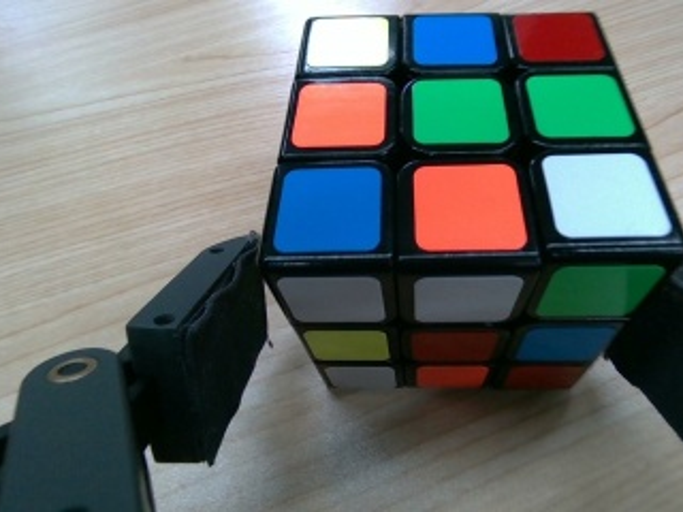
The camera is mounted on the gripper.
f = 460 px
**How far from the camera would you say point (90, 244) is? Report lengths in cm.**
14.2 centimeters

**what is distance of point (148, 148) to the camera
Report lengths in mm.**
161 millimeters

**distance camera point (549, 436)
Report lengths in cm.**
9.6 centimeters

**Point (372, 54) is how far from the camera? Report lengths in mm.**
75 millimeters

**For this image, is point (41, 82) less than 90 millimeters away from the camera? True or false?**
false

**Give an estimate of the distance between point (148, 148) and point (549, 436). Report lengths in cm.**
14.8 centimeters

